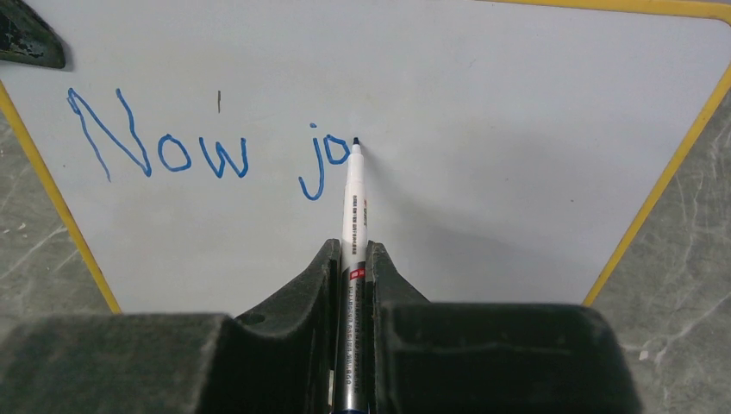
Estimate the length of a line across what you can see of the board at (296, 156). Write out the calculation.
Actual size: about 35.2 cm
Opposite edges: (29, 156), (683, 156)
Apparent size = 683 - 29 = 654 px
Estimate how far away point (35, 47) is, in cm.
16.0
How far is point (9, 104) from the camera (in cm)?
18.0
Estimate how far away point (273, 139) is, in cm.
19.2
